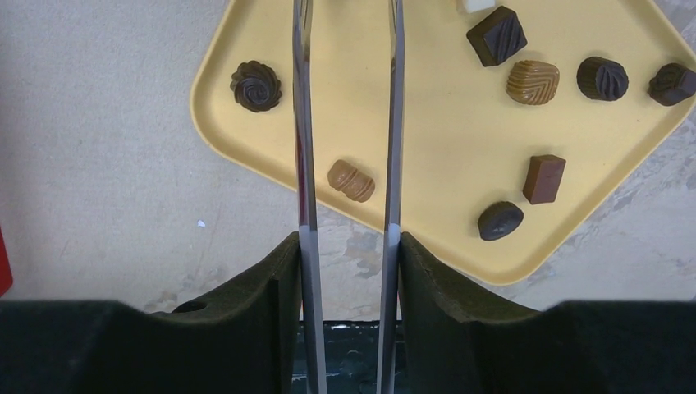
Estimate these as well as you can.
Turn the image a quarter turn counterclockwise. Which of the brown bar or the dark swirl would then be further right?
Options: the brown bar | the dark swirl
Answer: the brown bar
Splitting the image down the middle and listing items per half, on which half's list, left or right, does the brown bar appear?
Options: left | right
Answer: right
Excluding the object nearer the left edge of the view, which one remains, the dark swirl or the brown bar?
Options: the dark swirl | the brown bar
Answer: the brown bar
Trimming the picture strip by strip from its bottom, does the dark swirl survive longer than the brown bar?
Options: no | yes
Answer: yes
